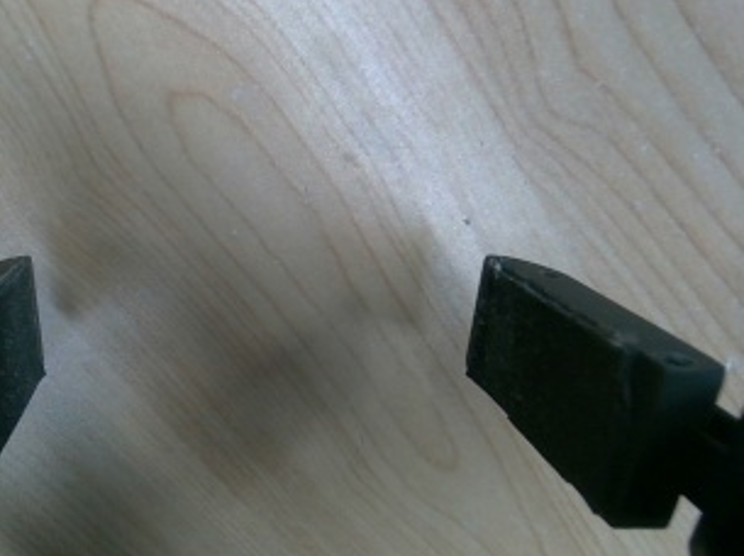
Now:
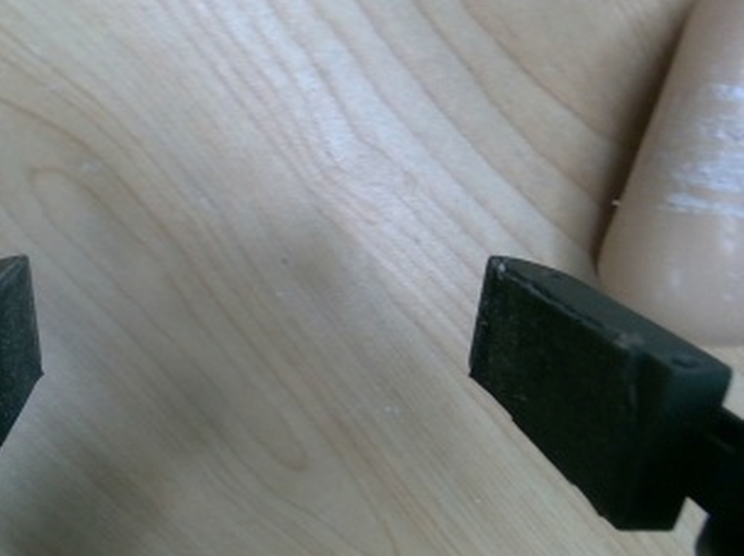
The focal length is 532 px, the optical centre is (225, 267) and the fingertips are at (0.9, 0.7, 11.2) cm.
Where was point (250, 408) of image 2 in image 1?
[400, 396]
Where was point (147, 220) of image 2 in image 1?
[306, 163]
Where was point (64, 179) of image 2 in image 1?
[210, 106]
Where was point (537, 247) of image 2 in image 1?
out of view
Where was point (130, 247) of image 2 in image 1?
[282, 195]
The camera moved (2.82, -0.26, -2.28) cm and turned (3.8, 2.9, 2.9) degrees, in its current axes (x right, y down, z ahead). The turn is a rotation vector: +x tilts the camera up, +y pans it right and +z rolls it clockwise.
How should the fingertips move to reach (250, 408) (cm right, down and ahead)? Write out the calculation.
Same point in image 1: (400, 396)
Lens distortion: small
Without the rotation = (400, 396) rotated by (-3.8, -2.9, -2.9) degrees = (381, 423)
Shift in x = 381 − 250 = 131 px
Pixels from centre = 381 − 225 = 156 px
Depth = (focal length × move right − pixels from centre × move ahead) ÷ shift = (532 × 2.82 − 156 × (-2.28)) ÷ 131 = (1500.24 − (-355.68)) ÷ 131 = 1855.92 ÷ 131 = 14.2 cm
Right of the camera = (x − centre x) × depth ÷ focal length = (250 − 225) × 14.2 ÷ 532 = 0.7 cm
Down from the camera = (y − centre y) × depth ÷ focal length = (408 − 267) × 14.2 ÷ 532 = 3.8 cm
From the fingertips = (right, down, depth) − fingertips = (0.7, 3.8, 14.2) − (0.9, 0.7, 11.2) = (-0.2, 3.1, 3.0) cm
Between the fingers? no
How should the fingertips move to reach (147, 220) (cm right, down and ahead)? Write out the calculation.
Same point in image 1: (306, 163)
Lens distortion: small
Without the rotation = (306, 163) rotated by (-3.8, -2.9, -2.9) degrees = (274, 197)
Shift in x = 274 − 147 = 127 px
Pixels from centre = 274 − 225 = 49 px
Depth = (focal length × move right − pixels from centre × move ahead) ÷ shift = (532 × 2.82 − 49 × (-2.28)) ÷ 127 = (1500.24 − (-111.72)) ÷ 127 = 1611.96 ÷ 127 = 12.7 cm
Right of the camera = (x − centre x) × depth ÷ focal length = (147 − 225) × 12.7 ÷ 532 = -1.9 cm
Down from the camera = (y − centre y) × depth ÷ focal length = (220 − 267) × 12.7 ÷ 532 = -1.1 cm
From the fingertips = (right, down, depth) − fingertips = (-1.9, -1.1, 12.7) − (0.9, 0.7, 11.2) = (-2.8, -1.8, 1.5) cm
Between the fingers? no
